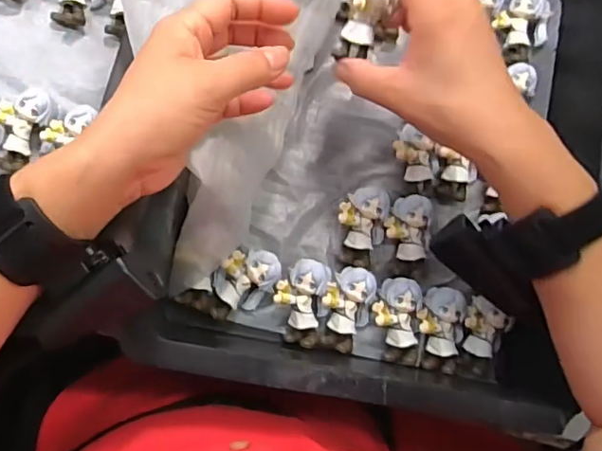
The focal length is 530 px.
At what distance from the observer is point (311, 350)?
1.303 ft

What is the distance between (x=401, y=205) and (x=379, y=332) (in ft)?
0.33

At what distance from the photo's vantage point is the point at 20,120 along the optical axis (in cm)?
36.0

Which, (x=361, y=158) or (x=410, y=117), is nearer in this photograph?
(x=410, y=117)

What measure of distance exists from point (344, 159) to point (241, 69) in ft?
0.63

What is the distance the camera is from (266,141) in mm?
374

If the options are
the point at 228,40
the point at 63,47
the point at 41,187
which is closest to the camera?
the point at 41,187

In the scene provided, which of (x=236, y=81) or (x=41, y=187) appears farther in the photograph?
(x=236, y=81)

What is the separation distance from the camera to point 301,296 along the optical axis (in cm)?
39.6

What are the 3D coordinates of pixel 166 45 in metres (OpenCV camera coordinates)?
(-0.065, -0.086, 0.250)

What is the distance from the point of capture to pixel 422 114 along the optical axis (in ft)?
1.03

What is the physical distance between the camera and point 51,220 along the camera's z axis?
0.23 m

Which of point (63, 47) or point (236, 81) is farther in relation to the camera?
point (63, 47)

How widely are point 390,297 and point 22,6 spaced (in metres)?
0.36

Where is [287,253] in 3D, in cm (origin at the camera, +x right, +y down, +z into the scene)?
(-1.1, 2.1, 41.4)

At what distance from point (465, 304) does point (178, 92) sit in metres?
0.28

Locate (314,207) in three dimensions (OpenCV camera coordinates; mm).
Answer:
(9, -15, 424)

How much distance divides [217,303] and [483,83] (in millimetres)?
224

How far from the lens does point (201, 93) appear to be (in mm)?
245

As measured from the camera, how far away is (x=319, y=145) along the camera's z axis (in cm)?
43.7

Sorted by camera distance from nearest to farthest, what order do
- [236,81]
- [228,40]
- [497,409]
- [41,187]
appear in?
[41,187], [236,81], [228,40], [497,409]

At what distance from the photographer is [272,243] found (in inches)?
16.07

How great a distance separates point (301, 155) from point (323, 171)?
0.074ft
